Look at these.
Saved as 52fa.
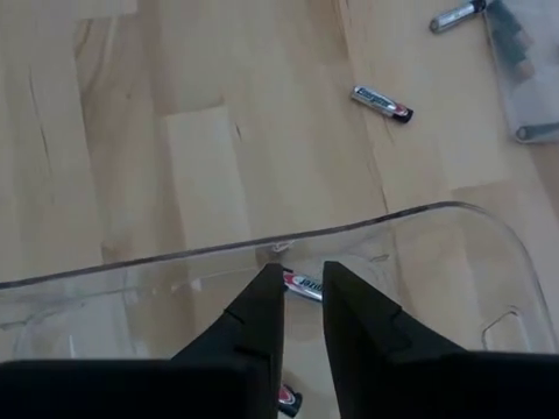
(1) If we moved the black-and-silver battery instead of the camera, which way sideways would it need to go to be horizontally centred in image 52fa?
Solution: Left
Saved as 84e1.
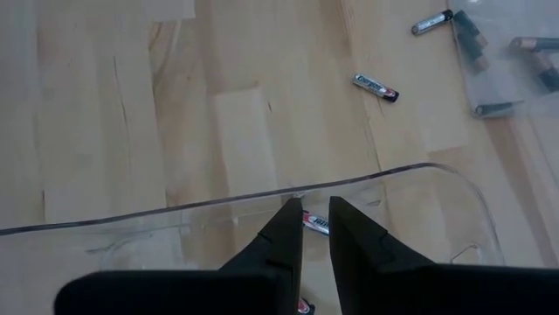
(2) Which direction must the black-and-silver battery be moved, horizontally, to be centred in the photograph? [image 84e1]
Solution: Left
